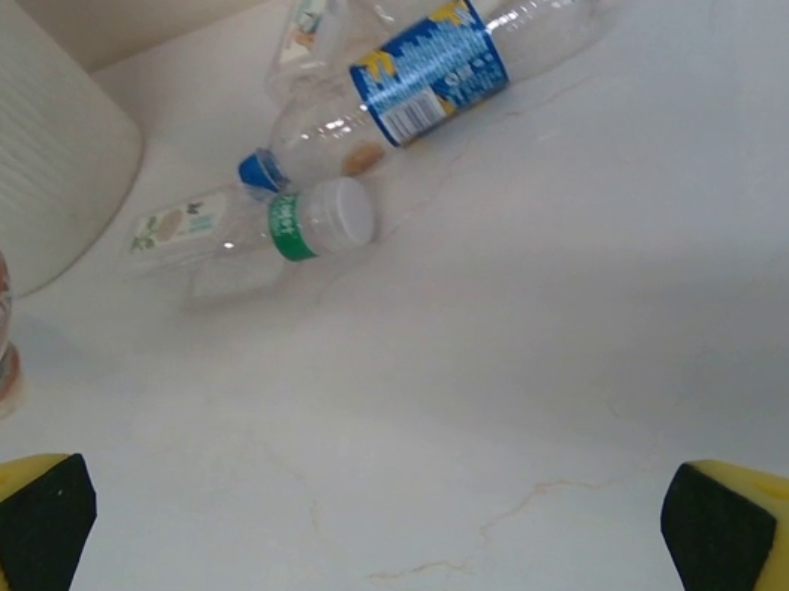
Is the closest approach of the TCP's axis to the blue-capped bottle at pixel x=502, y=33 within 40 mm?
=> no
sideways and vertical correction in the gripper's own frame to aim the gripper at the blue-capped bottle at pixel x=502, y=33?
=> 7 cm right / 5 cm up
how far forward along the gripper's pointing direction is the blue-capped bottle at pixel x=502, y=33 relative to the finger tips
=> 28 cm
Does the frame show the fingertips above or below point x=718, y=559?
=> above
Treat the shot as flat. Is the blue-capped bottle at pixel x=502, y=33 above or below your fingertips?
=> above
